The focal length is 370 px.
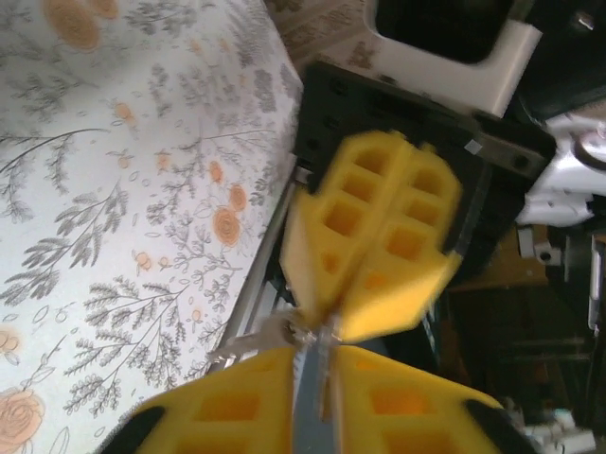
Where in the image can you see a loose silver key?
(253, 341)

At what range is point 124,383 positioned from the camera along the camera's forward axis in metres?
0.24

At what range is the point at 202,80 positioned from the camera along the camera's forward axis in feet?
1.25

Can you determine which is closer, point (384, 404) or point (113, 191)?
point (384, 404)

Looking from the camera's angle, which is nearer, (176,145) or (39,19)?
(39,19)

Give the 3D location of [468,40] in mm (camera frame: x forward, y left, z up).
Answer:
(118, -52, 61)

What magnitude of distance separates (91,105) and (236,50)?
241 millimetres

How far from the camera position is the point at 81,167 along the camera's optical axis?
246mm

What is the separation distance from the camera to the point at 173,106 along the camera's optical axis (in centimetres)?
33.6

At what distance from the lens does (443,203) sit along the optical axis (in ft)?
0.36

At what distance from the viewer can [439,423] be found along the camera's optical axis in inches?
2.33

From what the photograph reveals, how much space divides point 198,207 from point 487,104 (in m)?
0.26

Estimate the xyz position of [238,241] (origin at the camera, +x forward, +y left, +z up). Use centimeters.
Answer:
(38.3, 7.1, -1.5)

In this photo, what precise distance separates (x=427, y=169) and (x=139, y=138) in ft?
0.83

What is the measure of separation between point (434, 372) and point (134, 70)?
0.72 metres

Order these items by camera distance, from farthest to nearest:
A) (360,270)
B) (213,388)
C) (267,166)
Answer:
(267,166) → (360,270) → (213,388)

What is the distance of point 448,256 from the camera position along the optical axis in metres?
0.10

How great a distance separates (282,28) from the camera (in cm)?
62.0
